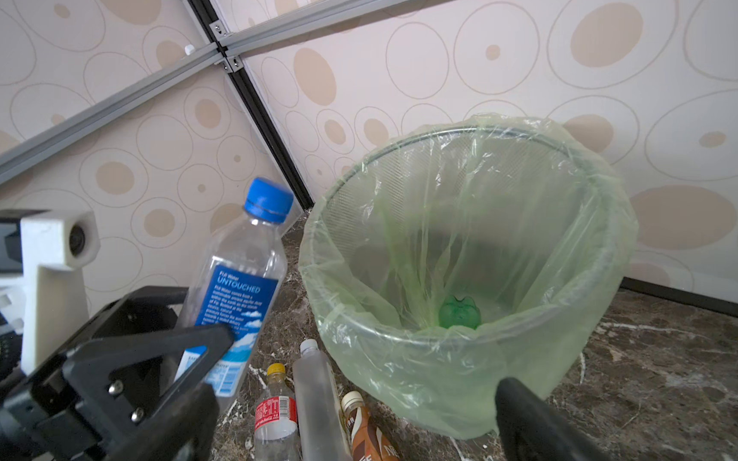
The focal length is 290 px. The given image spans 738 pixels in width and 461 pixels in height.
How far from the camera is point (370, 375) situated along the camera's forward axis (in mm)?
194

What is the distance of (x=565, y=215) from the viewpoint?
0.928ft

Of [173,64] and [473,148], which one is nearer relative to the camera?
[473,148]

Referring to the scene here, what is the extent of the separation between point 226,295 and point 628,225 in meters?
0.272

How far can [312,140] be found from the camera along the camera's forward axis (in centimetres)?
70.4

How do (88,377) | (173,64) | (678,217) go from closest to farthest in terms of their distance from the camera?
(88,377)
(678,217)
(173,64)

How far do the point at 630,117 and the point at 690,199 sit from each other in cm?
12.9

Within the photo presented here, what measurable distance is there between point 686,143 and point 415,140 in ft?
0.987

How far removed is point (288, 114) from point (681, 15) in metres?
0.636

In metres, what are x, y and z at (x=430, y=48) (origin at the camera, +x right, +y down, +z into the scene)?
(0.088, -0.244, 0.419)

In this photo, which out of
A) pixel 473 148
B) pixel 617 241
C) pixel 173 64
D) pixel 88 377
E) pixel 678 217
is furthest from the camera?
pixel 173 64

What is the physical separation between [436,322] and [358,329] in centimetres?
29.7

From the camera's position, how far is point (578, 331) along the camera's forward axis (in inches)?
7.55

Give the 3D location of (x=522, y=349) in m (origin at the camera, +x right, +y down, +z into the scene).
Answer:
(0.094, 0.068, 0.182)

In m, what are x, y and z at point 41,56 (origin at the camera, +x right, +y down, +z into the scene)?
(-0.510, -0.254, 0.424)

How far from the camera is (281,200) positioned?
0.622 ft

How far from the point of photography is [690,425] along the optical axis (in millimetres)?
336

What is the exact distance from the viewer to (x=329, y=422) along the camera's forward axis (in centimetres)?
39.4

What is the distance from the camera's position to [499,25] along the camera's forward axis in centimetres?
35.8

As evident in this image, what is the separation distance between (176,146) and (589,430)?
0.814 metres

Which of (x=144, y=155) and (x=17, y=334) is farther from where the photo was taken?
(x=144, y=155)

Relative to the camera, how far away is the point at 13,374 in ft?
0.519

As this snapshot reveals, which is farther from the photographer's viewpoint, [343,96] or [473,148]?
[343,96]
